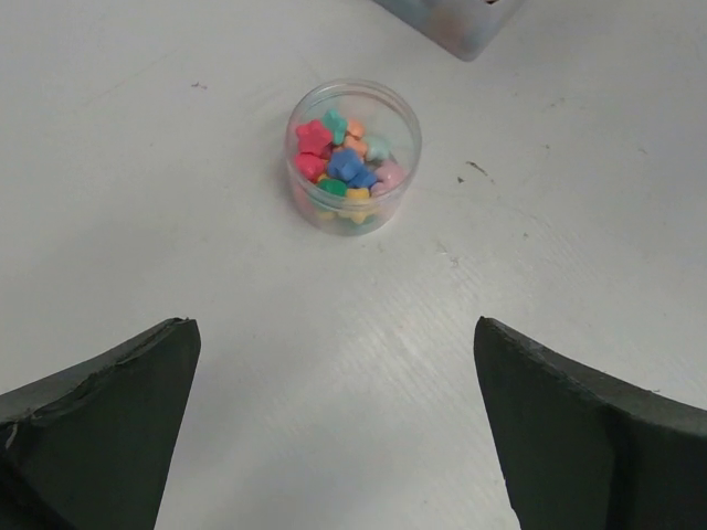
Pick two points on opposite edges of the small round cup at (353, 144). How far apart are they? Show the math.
Actual size ≈ 9.7 cm
Edge pixels: (353, 80), (353, 234)
Apparent size = 234 − 80 = 154 px
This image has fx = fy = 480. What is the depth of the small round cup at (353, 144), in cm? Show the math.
Distance = focal length × actual size ÷ apparent size = 480 × 9.7 ÷ 154 = 30.2 cm
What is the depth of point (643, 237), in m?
0.337
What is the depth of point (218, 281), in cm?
32.4
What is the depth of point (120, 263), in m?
0.326
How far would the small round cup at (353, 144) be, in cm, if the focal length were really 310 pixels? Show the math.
Distance = focal length × actual size ÷ apparent size = 310 × 9.7 ÷ 154 = 19.5 cm
